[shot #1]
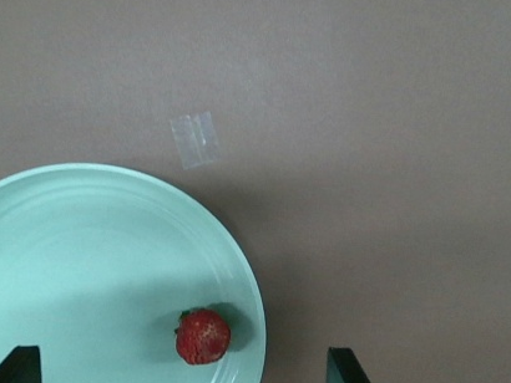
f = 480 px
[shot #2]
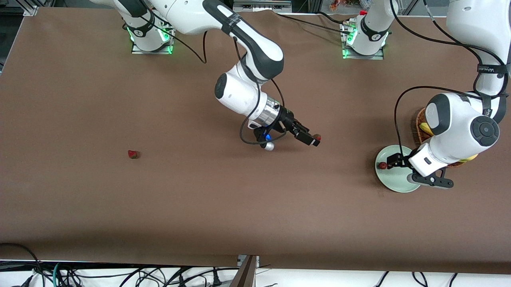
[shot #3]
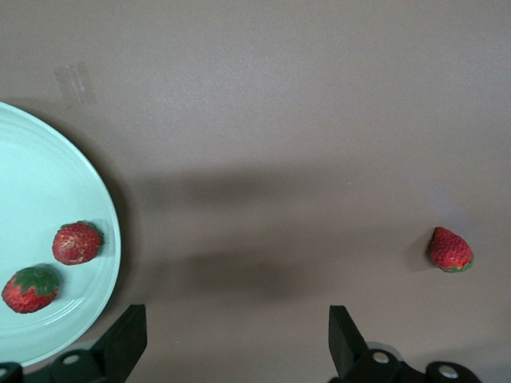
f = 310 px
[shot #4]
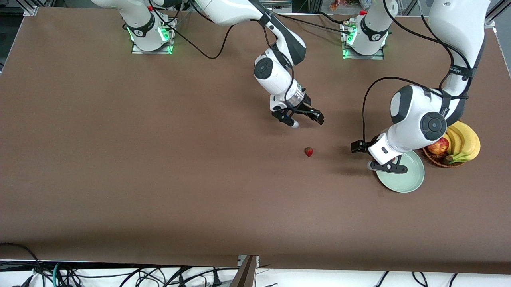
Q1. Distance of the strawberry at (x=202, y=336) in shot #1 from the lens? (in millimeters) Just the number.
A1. 261

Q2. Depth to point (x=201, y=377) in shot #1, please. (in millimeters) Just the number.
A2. 288

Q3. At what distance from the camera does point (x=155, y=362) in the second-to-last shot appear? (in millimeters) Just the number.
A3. 266

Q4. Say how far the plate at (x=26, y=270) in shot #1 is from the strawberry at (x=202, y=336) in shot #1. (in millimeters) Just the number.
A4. 109

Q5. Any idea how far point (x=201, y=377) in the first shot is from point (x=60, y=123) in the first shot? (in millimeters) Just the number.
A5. 171

